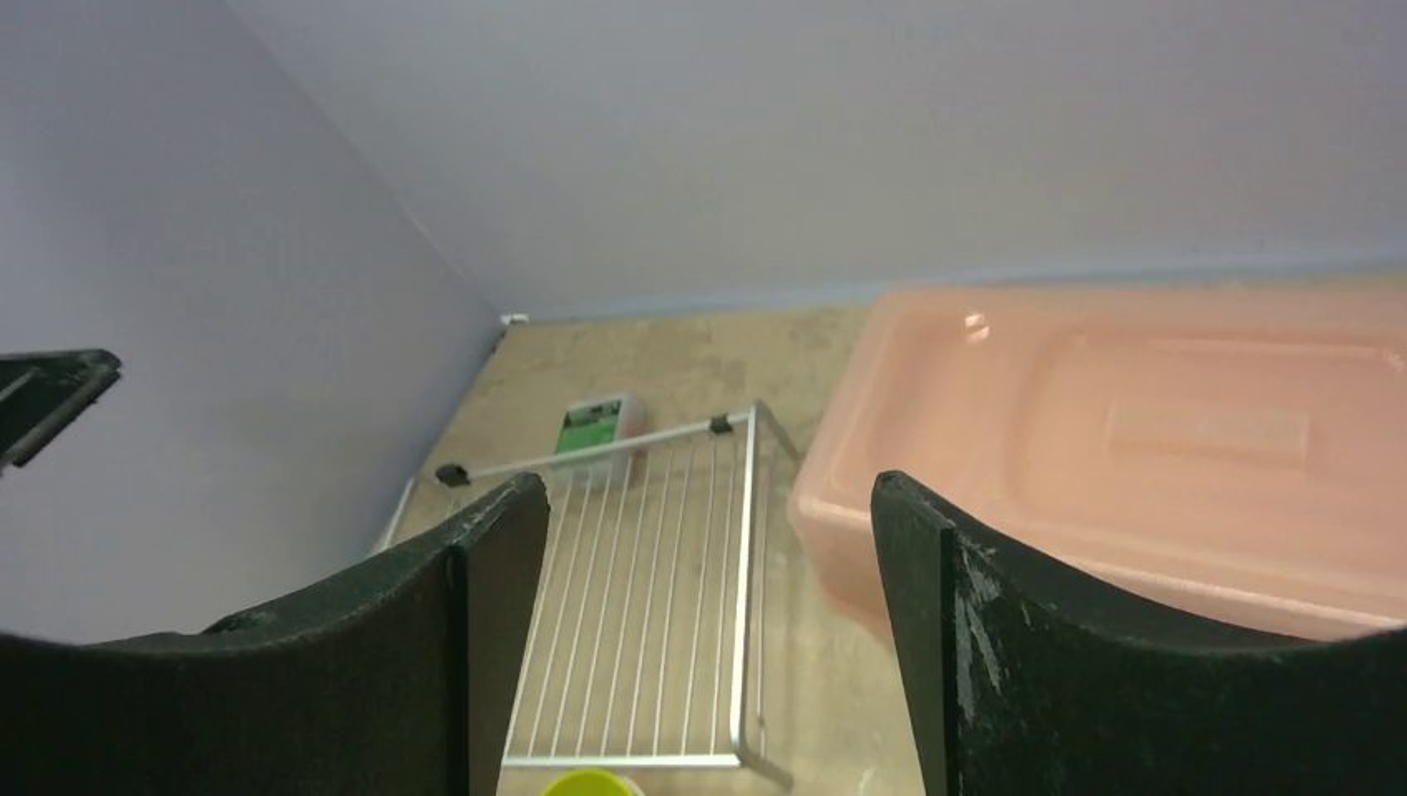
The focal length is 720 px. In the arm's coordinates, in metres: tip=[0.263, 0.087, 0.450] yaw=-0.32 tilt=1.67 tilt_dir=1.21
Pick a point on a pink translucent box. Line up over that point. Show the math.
Pink translucent box: pixel (1160, 430)
Spot straight below the gripper: below the image
Gap right in the image ≈ 0.141 m
Gap up in the image ≈ 0.145 m
Image right, in the arm's axes = (cos(yaw), sin(yaw)) = (cos(-0.32), sin(-0.32)) = (0.949, -0.315)
Image up, in the arm's axes = (-sin(yaw), cos(yaw)) = (0.315, 0.949)
Move = gap right · image right + gap up · image up = 0.141 · (0.949, -0.315) + 0.145 · (0.315, 0.949) = (0.179, 0.093) m
New position = tip + move = (0.263, 0.087) + (0.179, 0.093) = (0.442, 0.180) m
Distance to move = √(0.179² + 0.093²) = 0.202 m
Lined up already (within 0.02 m)? 0.202 ≥ 0.02, so no
